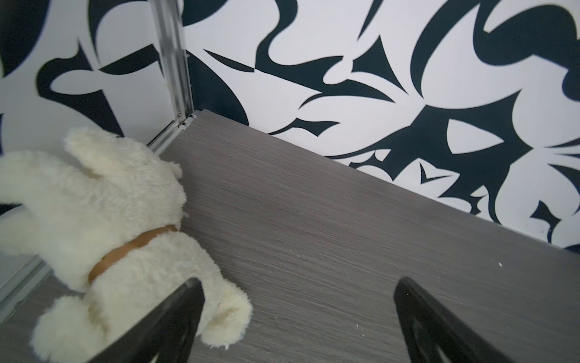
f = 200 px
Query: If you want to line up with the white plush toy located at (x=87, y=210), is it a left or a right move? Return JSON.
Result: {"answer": "left"}
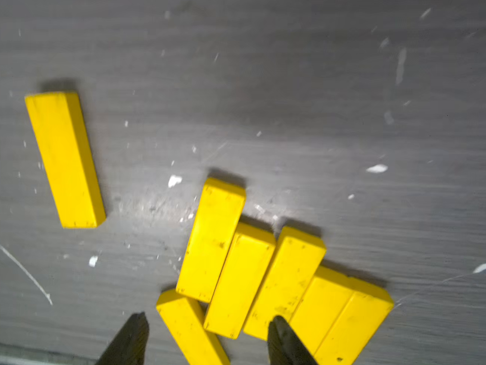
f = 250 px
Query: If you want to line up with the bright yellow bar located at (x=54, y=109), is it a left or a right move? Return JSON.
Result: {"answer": "left"}
